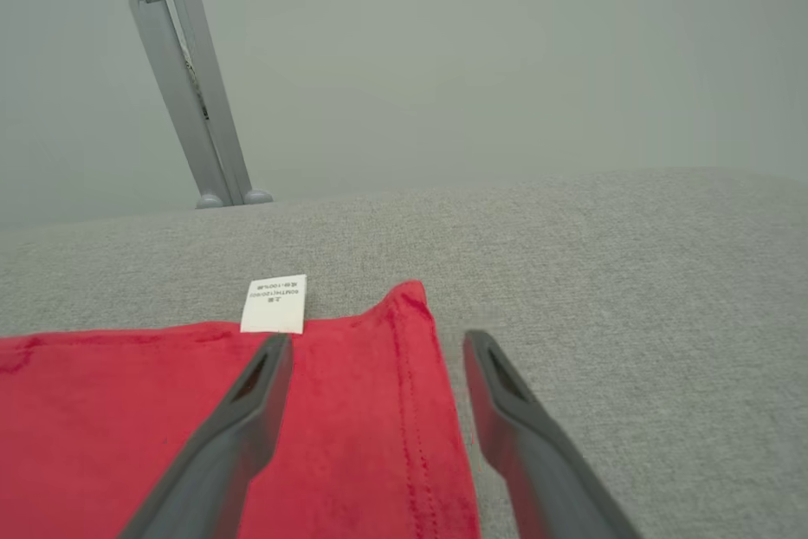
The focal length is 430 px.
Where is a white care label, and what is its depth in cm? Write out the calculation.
Position in the image: (273, 304)
Opposite edges: (245, 302), (304, 304)
Size in pixels = sqrt((304 - 245)**2 + (304 - 302)**2) = 59 px
Actual size ~ 2.6 cm
Distance from the camera = focal length * actual size / size in pixels = 430 * 2.6 / 59 = 18.9 cm
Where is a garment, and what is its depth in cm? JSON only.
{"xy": [23, 451], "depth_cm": 15.3}
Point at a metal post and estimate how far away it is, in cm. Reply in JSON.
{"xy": [192, 103], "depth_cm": 51.3}
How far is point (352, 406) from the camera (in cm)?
15.5
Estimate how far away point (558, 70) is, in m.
0.492
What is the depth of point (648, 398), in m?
0.155
